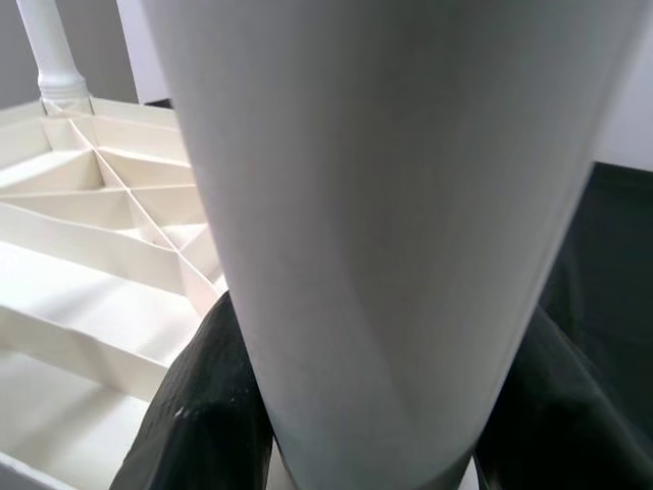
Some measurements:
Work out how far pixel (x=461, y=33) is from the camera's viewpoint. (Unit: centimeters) The depth is 3.7 cm.
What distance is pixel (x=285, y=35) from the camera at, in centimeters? Looks like 3.8 cm.
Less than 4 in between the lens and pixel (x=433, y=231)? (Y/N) Y
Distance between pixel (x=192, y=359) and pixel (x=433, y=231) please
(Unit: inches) I'd say 1.6 in.
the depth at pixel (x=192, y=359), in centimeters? About 6.2 cm.
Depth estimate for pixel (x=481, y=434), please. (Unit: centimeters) It's about 6.3 cm away.
